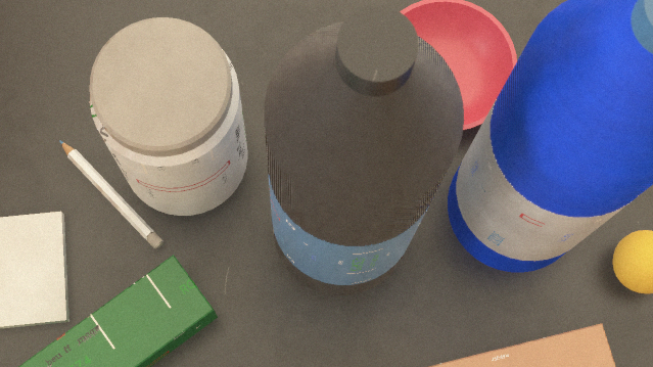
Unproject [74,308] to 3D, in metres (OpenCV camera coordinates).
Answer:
(-0.161, 0.080, 0.671)

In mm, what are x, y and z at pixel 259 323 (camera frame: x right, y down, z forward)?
(-43, 89, 672)

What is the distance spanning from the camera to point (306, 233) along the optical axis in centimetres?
53.3

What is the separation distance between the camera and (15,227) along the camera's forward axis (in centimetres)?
67.5

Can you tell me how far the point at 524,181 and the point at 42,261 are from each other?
0.319 m

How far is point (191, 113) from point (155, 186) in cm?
7.4

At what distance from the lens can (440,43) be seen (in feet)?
2.367

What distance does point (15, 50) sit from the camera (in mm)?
715

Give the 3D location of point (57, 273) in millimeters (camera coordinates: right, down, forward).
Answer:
(-171, 57, 668)

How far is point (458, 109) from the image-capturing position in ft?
1.510

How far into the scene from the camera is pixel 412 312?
0.677 meters

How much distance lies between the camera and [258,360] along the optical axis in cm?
66.6

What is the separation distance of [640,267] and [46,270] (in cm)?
37.0

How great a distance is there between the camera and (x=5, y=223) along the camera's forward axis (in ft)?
2.215

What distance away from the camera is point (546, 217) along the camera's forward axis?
54.7 centimetres
